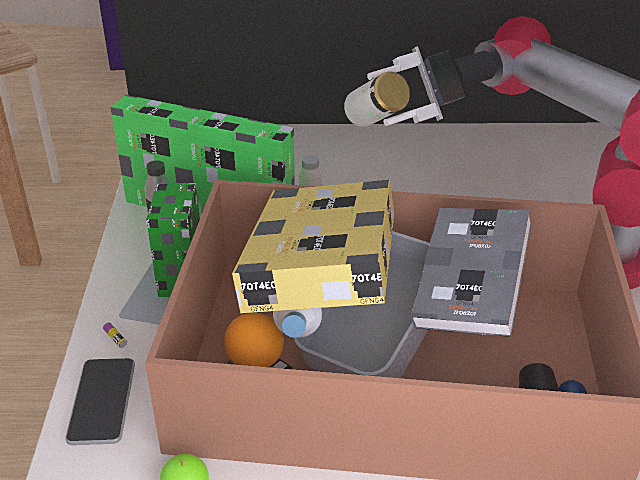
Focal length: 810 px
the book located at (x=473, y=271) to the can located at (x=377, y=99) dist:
36 cm
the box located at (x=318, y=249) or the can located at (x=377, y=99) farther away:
the can
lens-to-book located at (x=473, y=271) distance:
109 cm
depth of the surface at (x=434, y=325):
108 cm
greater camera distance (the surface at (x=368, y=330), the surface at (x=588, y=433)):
the surface at (x=368, y=330)
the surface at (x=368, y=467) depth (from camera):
103 cm
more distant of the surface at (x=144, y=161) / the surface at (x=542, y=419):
the surface at (x=144, y=161)
